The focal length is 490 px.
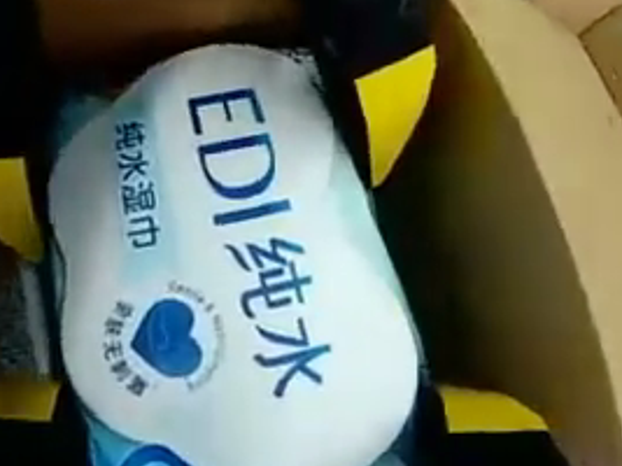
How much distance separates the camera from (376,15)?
9.1 centimetres

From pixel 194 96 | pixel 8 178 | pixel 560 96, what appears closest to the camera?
pixel 8 178

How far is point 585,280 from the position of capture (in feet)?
0.297

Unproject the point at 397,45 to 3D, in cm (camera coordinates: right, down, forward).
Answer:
(1.9, -3.9, 9.8)

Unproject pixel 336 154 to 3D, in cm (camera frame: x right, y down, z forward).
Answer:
(0.6, -1.8, 11.3)

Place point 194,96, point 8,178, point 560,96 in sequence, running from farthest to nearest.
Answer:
1. point 560,96
2. point 194,96
3. point 8,178

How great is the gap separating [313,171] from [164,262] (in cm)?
3.8

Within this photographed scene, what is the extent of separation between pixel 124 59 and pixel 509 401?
5.26 inches

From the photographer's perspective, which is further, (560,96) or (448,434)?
(560,96)

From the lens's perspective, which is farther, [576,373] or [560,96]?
[560,96]

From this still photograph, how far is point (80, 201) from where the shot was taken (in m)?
0.102

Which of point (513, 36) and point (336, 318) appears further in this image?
point (513, 36)

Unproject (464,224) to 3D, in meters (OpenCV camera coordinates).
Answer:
(0.039, -0.001, 0.122)

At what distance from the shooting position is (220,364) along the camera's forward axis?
0.093 m

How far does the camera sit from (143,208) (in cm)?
10.1

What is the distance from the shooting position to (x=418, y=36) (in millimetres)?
99

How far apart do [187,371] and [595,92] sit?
0.609ft

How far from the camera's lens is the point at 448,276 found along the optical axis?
0.132 m

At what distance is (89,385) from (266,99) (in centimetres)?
7.6

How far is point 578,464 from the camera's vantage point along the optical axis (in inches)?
3.55

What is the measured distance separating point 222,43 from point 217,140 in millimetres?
43

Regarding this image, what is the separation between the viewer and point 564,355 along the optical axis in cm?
9.5

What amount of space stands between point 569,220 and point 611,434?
4.7 cm
